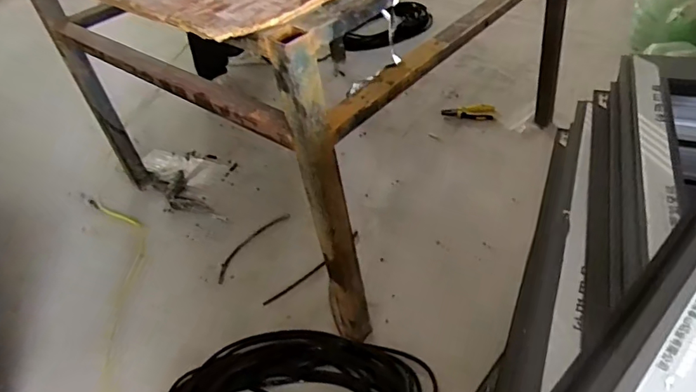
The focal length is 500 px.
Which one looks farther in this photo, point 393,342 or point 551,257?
point 393,342

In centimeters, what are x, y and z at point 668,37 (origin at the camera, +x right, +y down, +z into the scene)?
(110.3, -54.6, 159.5)

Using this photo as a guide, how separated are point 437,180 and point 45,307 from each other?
1.07 metres

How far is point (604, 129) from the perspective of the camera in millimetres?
582

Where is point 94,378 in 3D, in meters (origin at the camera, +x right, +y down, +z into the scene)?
(-0.554, 0.397, 1.207)

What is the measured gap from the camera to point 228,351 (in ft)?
3.79

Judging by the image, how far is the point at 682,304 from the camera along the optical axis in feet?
0.80

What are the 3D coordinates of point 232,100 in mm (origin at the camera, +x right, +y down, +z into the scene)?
(-202, -172, 895)

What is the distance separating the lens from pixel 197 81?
3.113 ft

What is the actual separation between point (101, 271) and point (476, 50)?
1571mm

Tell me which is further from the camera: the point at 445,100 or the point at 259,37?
the point at 445,100

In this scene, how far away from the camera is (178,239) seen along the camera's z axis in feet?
4.74

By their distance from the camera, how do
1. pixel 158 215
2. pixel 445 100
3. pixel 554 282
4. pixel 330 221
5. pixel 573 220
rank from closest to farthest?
pixel 554 282 < pixel 573 220 < pixel 330 221 < pixel 158 215 < pixel 445 100

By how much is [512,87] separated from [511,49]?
0.36 m

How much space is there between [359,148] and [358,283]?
0.72m

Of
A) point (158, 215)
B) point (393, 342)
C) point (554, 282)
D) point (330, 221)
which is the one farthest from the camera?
point (158, 215)

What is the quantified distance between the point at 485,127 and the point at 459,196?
344 mm

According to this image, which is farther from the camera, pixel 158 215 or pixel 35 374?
pixel 158 215

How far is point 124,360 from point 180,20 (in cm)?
83.9

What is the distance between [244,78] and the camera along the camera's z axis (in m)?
1.96

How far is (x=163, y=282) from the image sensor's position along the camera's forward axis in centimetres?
135.1

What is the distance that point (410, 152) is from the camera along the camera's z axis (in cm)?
161.0

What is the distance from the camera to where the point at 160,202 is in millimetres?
1571
